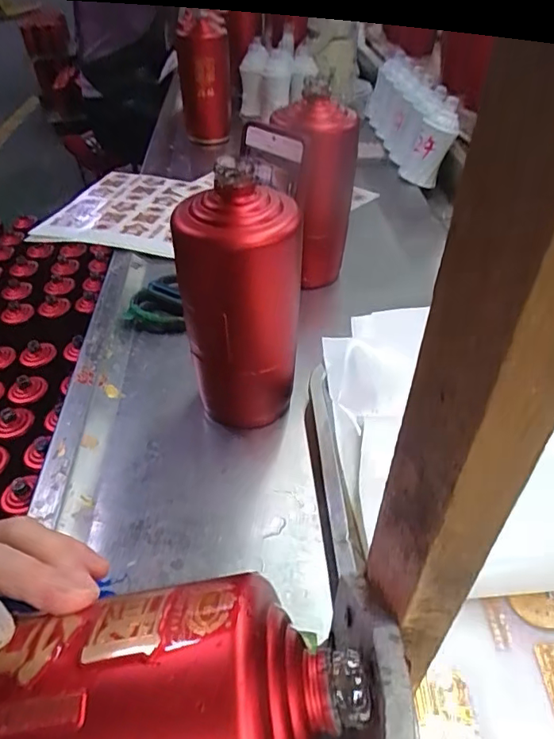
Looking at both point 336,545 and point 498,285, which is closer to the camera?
point 498,285

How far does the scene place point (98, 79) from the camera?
1.43 m

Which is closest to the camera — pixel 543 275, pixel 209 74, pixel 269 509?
pixel 543 275

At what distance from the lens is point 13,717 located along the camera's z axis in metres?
0.16

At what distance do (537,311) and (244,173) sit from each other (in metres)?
0.25

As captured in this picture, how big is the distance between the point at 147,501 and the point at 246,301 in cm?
15.8

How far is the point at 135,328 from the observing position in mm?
510

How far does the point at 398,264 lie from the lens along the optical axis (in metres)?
0.89

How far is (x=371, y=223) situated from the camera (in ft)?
2.69

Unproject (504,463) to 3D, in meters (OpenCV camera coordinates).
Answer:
(0.053, 0.022, 0.124)

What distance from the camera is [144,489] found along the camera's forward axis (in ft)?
1.24

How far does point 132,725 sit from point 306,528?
0.20 metres

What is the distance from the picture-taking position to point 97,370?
1.525 ft

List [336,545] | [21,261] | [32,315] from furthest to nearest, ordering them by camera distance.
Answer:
[21,261]
[32,315]
[336,545]

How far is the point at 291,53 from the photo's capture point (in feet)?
3.07

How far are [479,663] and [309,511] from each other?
0.13 meters

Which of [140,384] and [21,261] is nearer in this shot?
[140,384]

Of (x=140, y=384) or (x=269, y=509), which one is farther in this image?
(x=140, y=384)

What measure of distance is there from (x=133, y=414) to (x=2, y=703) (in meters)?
0.28

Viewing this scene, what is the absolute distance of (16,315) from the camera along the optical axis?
1.29 m

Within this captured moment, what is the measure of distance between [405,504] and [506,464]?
0.05 metres

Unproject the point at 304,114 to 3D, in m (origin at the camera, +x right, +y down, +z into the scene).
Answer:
(0.024, -0.228, 0.473)

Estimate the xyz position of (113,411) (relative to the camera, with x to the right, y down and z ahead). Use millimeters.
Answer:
(-136, 35, 440)
